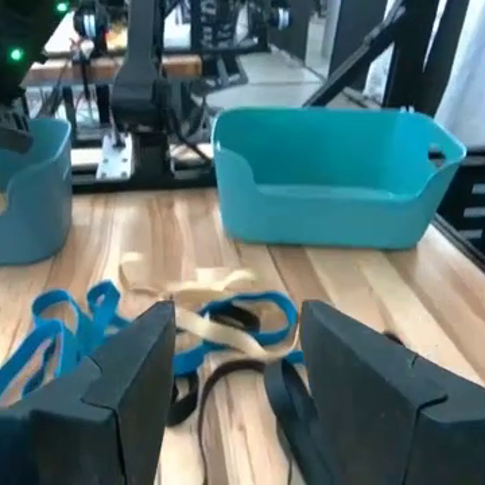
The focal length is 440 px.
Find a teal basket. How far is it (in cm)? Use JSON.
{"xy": [330, 181], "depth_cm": 65.8}
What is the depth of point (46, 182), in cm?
45.9
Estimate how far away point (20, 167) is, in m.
0.604
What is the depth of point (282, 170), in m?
0.655
